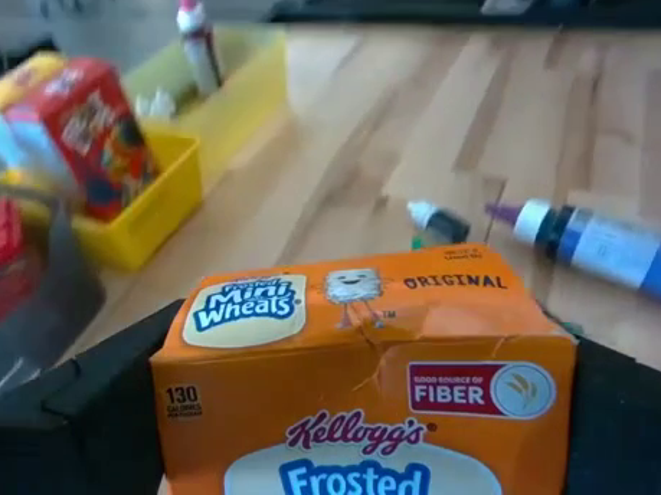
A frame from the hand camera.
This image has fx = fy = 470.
- fingertips → the cereal box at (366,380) (m): 0.03
